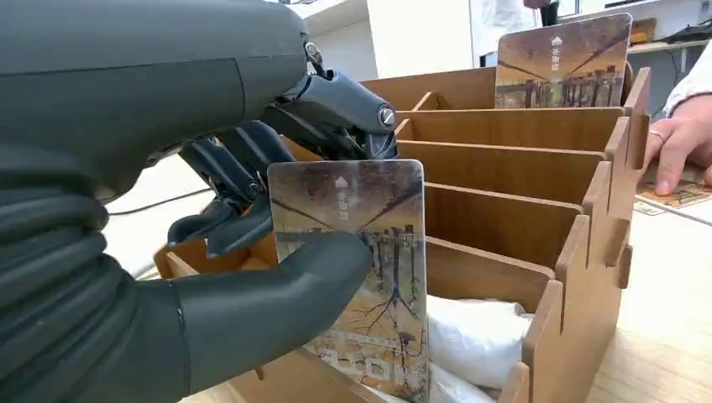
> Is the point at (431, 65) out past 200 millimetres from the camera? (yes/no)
Yes
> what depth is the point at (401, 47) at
Approx. 41.2 centimetres
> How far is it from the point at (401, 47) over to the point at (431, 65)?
Approx. 4.7 centimetres
